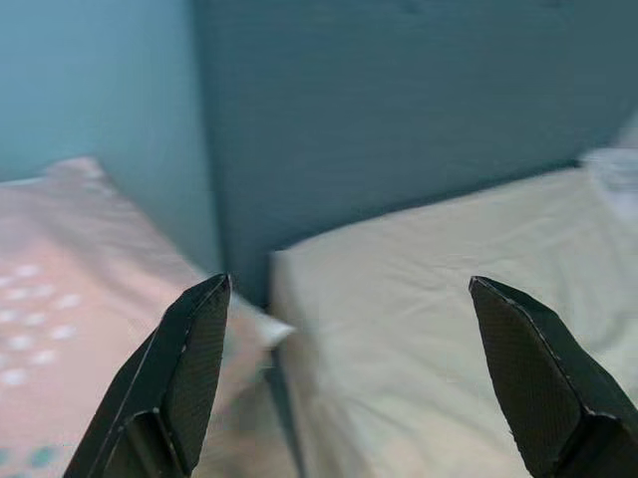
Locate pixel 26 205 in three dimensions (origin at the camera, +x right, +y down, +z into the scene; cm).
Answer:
(-27.2, -2.5, 37.7)

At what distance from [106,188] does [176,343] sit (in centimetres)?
47.6

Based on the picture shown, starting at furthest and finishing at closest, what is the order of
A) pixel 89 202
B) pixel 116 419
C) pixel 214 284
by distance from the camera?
1. pixel 89 202
2. pixel 214 284
3. pixel 116 419

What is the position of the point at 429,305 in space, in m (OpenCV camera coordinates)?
(0.151, 0.098, 0.551)

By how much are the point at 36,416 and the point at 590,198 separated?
902mm

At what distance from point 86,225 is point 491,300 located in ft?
1.308

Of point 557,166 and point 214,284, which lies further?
point 557,166

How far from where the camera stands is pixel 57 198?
0.416 meters

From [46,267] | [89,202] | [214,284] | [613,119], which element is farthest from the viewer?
[613,119]

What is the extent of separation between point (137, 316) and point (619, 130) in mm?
987

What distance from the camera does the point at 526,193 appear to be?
778mm

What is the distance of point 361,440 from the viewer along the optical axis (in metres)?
0.426

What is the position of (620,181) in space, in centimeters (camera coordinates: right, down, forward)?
(59.9, -10.2, 80.1)

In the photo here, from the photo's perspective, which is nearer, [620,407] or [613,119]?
[620,407]

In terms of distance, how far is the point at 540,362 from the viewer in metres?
0.079

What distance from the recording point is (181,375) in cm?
7.5

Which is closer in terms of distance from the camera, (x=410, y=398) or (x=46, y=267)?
(x=46, y=267)

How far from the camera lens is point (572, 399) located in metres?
0.070

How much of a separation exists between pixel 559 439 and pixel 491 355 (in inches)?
1.17

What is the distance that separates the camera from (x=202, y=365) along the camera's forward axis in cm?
8.8

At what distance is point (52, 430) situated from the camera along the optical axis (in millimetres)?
282

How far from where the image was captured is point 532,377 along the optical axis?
82 mm

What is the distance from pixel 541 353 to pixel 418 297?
494mm
